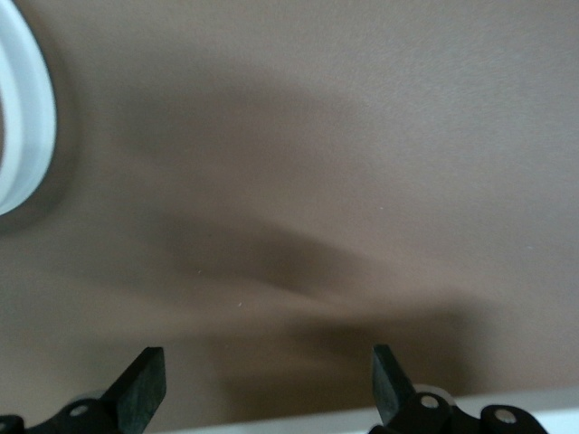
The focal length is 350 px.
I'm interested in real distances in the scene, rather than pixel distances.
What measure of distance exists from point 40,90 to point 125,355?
17.8 cm

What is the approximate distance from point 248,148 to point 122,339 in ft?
0.535

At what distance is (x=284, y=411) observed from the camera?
25.8 centimetres

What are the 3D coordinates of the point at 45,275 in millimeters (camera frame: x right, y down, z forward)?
(-163, 36, 229)

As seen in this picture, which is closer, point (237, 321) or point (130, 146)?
point (130, 146)

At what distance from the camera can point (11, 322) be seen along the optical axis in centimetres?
24.4

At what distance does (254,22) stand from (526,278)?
0.212 metres

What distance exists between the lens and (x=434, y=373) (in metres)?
0.239

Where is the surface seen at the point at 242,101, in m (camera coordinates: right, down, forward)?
(-0.027, -0.063, 0.185)

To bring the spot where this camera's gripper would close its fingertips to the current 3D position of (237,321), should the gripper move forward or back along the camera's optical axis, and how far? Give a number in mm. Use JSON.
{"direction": "forward", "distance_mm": 69}

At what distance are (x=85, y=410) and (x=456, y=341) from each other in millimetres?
213

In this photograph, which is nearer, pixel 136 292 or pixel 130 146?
pixel 130 146

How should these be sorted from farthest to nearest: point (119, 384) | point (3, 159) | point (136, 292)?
point (136, 292), point (3, 159), point (119, 384)

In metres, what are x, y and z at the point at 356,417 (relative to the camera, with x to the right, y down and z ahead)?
(0.032, 0.098, 0.174)

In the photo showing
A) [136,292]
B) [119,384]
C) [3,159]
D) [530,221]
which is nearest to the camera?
[119,384]

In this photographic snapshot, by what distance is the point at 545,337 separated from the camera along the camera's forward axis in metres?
0.225

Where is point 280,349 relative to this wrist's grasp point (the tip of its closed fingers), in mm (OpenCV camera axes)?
(3, 26, 75)

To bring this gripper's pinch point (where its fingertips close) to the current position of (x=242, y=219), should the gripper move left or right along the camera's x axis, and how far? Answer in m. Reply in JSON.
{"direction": "left", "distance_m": 0.019}

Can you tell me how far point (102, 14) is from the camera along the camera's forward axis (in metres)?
0.174

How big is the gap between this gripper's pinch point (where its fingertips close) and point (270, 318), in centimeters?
6.7

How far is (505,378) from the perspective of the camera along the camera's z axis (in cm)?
23.7

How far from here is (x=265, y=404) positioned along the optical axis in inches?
10.12

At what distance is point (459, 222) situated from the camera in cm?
20.1

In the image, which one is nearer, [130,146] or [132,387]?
[132,387]

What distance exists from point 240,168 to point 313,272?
0.254ft

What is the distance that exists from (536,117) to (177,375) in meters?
0.277

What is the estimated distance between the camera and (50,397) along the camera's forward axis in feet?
0.877
